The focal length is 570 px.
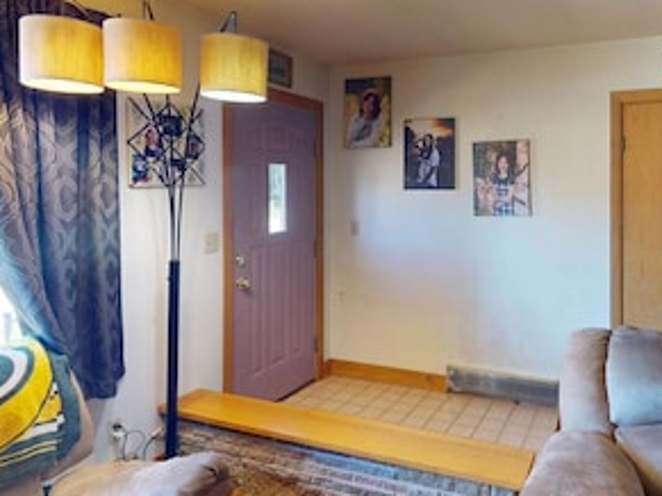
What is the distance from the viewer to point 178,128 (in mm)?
2828

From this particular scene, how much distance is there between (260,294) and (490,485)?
6.32 feet

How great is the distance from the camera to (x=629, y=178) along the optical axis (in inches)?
124

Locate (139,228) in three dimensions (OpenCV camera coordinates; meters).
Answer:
(-0.83, -0.09, 2.74)

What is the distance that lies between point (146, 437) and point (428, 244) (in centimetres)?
204

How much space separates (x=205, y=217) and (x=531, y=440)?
6.84 feet

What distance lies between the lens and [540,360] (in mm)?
3459

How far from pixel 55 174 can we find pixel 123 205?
0.41 metres

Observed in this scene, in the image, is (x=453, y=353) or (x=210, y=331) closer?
(x=210, y=331)

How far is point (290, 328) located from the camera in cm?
381

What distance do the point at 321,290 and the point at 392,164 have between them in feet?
3.36

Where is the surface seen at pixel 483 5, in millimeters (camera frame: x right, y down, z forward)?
(760, -1184, 2684)

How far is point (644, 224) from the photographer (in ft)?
10.2

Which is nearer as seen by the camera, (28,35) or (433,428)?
(28,35)

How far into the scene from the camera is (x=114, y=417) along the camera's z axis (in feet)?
8.70

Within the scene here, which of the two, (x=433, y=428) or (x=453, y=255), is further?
(x=453, y=255)

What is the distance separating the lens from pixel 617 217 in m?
3.17

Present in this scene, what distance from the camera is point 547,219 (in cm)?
340

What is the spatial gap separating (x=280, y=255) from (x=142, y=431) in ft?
4.39

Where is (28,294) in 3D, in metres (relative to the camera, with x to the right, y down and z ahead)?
(-1.00, 0.16, 2.12)

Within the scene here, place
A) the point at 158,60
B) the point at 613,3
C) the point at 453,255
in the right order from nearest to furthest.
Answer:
the point at 158,60
the point at 613,3
the point at 453,255

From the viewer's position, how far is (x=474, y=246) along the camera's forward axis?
3656mm

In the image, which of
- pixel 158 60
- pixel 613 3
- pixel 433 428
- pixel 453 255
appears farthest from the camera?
pixel 453 255
